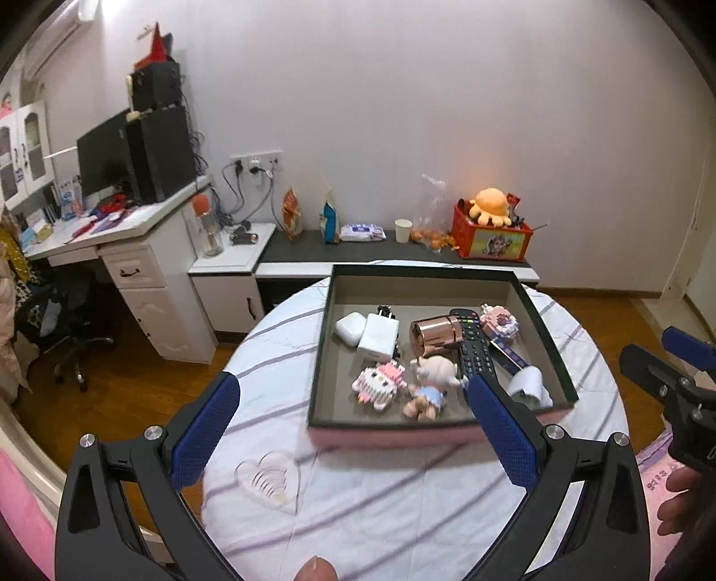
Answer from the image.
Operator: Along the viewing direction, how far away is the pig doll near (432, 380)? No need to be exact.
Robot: Approximately 10 inches.
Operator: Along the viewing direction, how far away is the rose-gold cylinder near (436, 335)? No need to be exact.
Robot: Approximately 12 inches.
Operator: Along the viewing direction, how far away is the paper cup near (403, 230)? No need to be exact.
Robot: Approximately 45 inches.
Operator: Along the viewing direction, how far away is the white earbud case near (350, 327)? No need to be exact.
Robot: Approximately 13 inches.
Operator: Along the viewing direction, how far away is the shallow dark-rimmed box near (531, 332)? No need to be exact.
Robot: Approximately 12 inches.
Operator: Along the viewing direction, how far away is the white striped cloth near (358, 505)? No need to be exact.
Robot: Approximately 8 inches.
